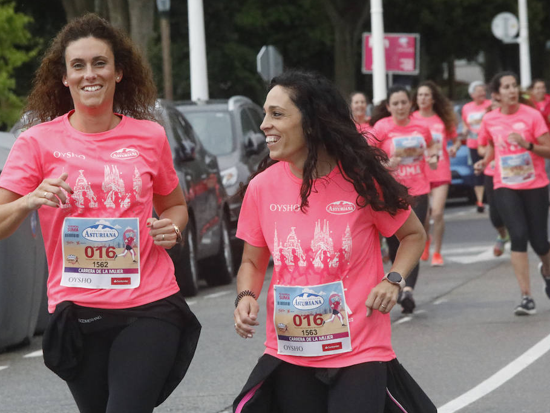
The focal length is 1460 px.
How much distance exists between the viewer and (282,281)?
14.9 feet

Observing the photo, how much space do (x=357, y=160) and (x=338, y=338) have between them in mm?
557

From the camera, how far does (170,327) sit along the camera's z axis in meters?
4.64

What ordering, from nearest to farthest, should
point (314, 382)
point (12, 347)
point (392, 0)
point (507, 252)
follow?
1. point (314, 382)
2. point (12, 347)
3. point (507, 252)
4. point (392, 0)

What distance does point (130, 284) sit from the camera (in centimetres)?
462

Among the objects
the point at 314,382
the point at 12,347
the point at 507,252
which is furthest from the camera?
the point at 507,252

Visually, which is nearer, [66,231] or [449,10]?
[66,231]

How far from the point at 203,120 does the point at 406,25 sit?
37.0 metres

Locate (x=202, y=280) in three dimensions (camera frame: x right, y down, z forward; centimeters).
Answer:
(-78, 79, 1582)

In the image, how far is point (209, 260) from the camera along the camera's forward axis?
1491cm

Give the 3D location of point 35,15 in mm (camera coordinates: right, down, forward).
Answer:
(-7064, -5628, 42986)

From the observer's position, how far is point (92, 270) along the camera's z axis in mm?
4624

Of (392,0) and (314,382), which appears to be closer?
(314,382)

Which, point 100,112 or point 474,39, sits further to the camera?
point 474,39

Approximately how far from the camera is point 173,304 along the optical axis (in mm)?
4664

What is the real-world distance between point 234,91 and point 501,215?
29.8 metres

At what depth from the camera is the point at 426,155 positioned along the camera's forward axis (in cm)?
1285

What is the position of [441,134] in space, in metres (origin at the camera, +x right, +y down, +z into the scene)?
(1.61, -0.70, 14.22)

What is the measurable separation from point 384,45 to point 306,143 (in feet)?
69.8

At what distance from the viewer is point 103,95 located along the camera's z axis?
187 inches

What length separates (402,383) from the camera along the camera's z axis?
4.52 m

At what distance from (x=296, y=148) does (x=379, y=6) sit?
20565mm

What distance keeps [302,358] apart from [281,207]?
479 millimetres
